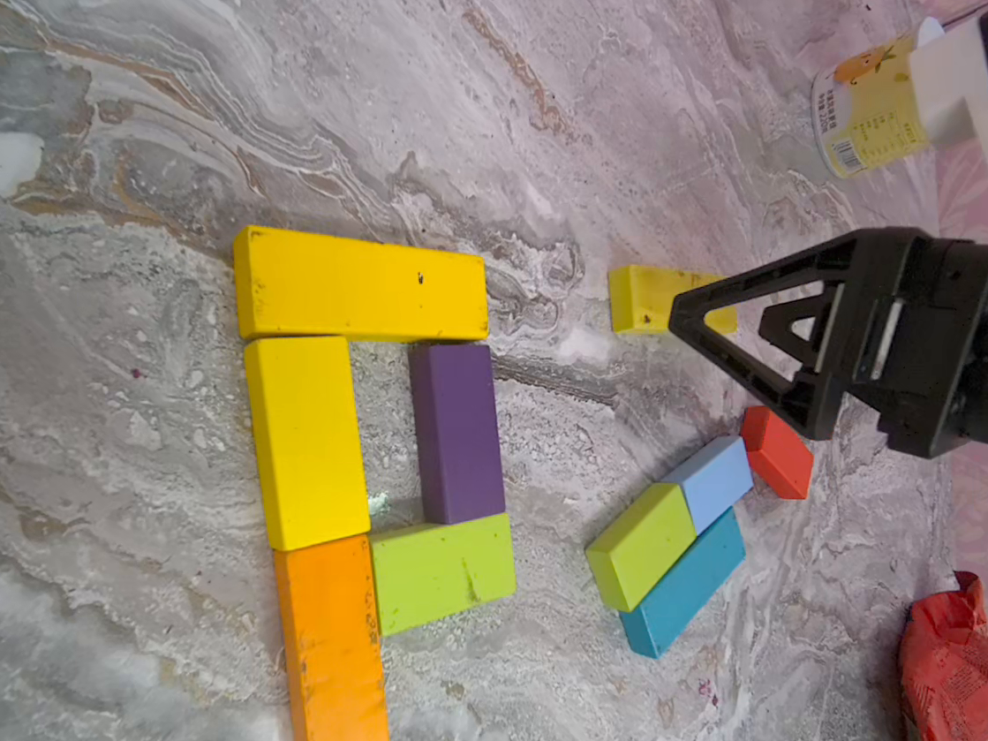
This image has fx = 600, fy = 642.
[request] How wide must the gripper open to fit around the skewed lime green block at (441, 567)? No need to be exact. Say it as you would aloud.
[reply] thirty millimetres
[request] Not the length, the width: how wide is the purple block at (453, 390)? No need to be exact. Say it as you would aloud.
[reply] thirty-one millimetres
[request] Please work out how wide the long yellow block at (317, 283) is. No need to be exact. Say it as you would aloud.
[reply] thirty-one millimetres
